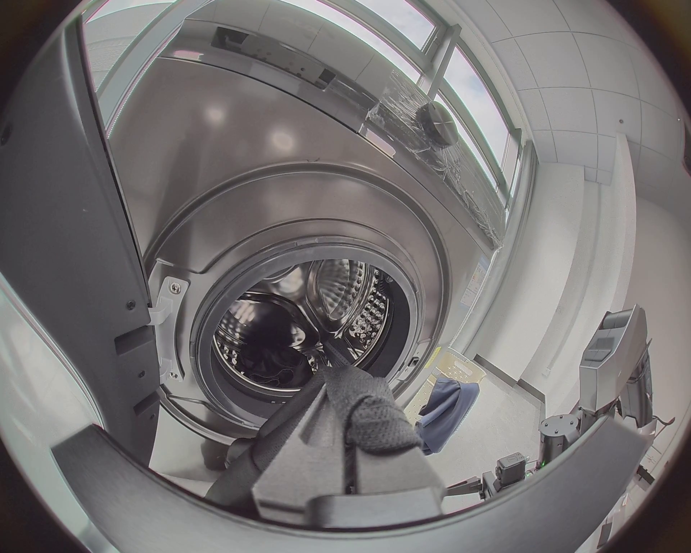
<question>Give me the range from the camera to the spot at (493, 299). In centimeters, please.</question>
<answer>roughly 183.3 cm</answer>
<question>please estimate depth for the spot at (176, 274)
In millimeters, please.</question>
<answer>roughly 132 mm</answer>
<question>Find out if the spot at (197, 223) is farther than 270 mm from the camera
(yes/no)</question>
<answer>no</answer>
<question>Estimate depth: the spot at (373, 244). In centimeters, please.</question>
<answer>roughly 20.4 cm</answer>
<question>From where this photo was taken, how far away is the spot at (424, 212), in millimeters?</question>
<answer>roughly 212 mm</answer>
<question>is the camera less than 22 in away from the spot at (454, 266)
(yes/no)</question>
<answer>yes</answer>
